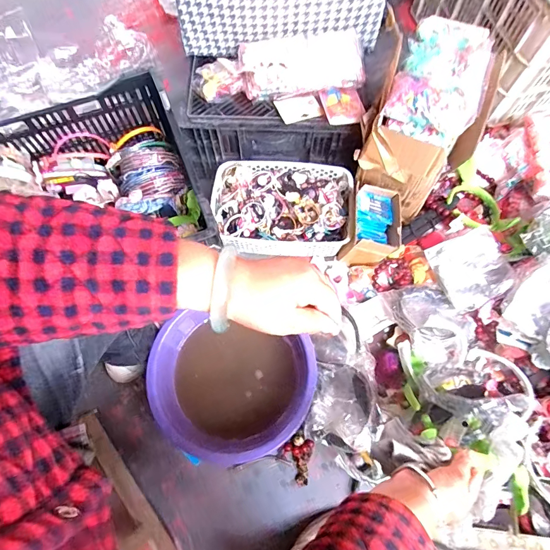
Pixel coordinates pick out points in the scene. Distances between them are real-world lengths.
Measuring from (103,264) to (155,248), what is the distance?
0.04 m

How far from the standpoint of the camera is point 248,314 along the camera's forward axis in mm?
300

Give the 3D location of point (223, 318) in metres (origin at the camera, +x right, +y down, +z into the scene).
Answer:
(-0.042, 0.036, 0.301)

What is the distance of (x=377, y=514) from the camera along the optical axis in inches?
13.66

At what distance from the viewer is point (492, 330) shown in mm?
755

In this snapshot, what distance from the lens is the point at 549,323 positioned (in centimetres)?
69.5

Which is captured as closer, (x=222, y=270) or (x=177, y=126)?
(x=222, y=270)

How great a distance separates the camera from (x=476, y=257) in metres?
0.77

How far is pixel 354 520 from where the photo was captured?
0.34 m

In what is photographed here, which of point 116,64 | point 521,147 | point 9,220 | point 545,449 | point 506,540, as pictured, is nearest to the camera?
point 9,220

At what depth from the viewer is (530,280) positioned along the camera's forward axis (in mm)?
686

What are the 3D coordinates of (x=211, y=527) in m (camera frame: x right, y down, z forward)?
(-0.114, 0.452, 0.657)

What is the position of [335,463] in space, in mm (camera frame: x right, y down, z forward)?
(112, 349, 680)

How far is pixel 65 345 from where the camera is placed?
365mm

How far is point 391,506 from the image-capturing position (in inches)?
14.04

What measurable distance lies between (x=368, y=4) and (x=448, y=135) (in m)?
0.29

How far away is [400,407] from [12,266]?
680mm

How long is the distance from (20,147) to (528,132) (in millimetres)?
1141

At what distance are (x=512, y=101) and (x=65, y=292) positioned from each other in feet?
3.51

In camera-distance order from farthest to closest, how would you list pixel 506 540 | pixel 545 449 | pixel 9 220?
pixel 545 449
pixel 506 540
pixel 9 220

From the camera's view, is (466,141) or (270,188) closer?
(466,141)

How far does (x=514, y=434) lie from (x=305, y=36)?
0.78 meters

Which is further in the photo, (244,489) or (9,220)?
(244,489)
